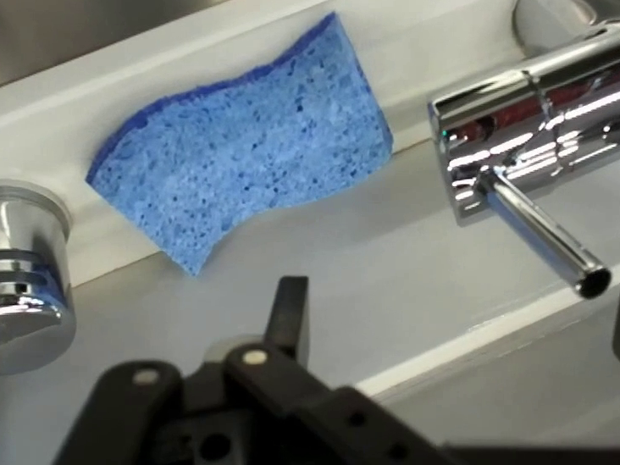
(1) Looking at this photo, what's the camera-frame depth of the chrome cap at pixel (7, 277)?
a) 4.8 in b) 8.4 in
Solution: b)
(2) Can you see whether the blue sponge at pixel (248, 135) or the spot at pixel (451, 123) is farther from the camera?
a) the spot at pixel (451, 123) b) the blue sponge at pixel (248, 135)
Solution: b)
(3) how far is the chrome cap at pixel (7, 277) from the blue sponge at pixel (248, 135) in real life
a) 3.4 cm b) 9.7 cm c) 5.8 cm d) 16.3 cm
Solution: b)
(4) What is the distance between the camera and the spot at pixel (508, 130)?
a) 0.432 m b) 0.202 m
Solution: b)
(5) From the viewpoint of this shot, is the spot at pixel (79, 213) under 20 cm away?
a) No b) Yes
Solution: a)
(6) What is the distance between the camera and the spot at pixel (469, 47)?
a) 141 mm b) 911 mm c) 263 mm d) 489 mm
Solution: c)
